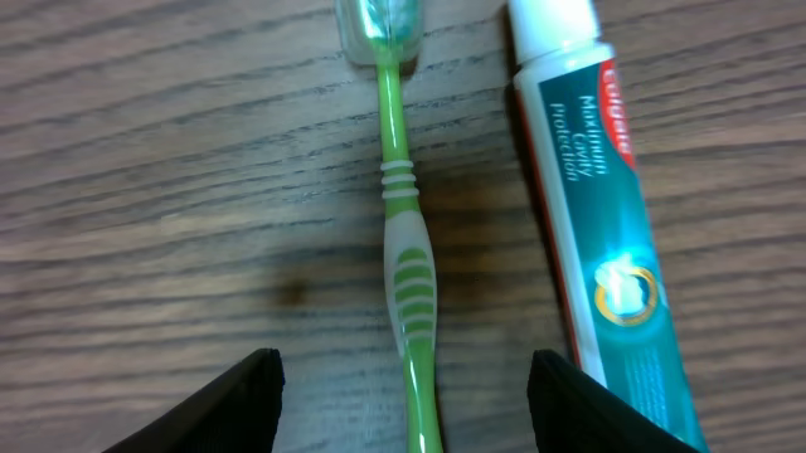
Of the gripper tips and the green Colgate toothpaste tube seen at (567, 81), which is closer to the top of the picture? the green Colgate toothpaste tube seen at (567, 81)
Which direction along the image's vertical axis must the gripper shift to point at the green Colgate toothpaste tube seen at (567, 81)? up
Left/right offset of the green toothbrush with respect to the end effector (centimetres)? 0.4 left
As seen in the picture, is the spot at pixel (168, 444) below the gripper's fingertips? yes
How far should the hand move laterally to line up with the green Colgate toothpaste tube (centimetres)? 3.6 right
